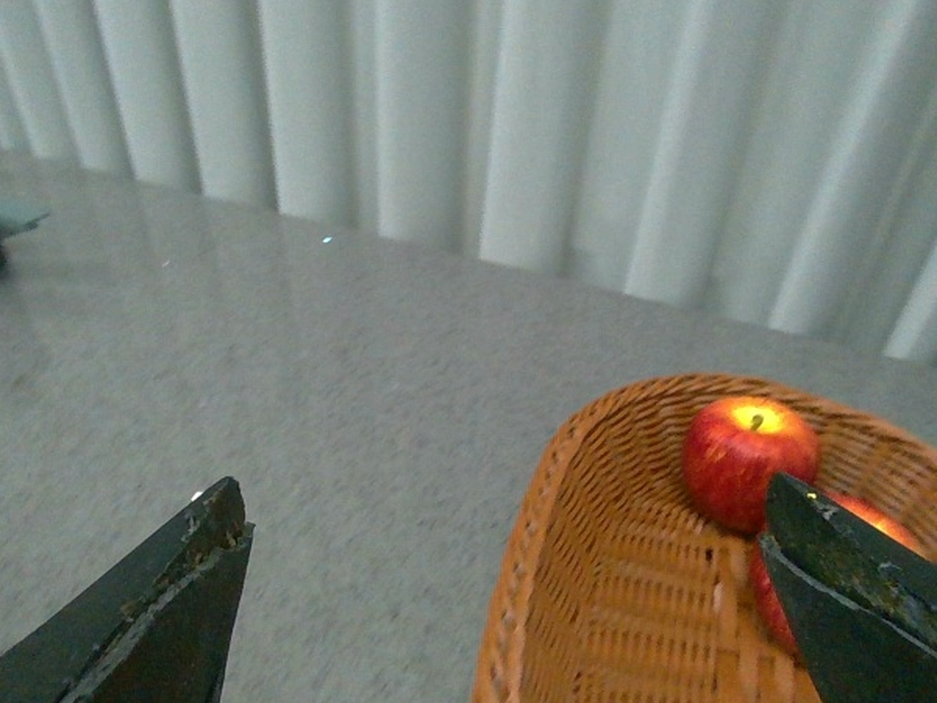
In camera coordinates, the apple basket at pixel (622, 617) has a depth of 12.3 in.
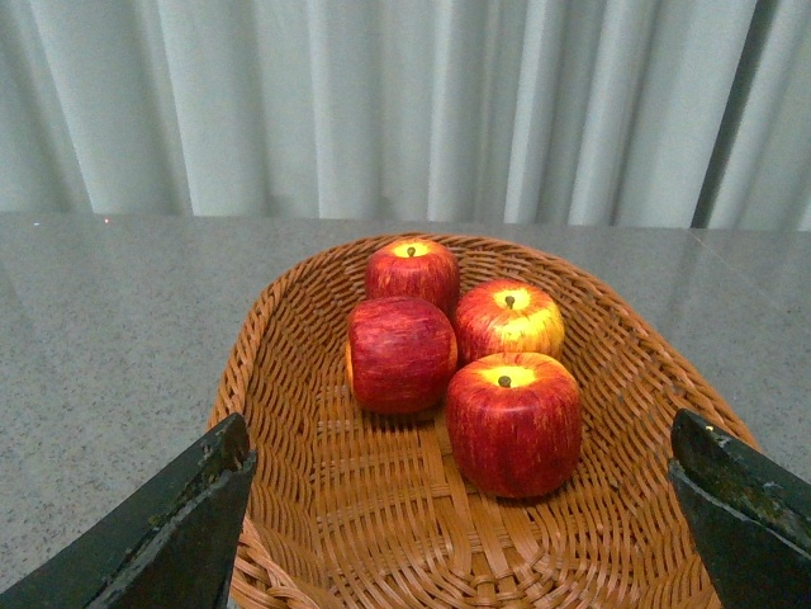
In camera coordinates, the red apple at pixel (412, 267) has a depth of 13.4 in.
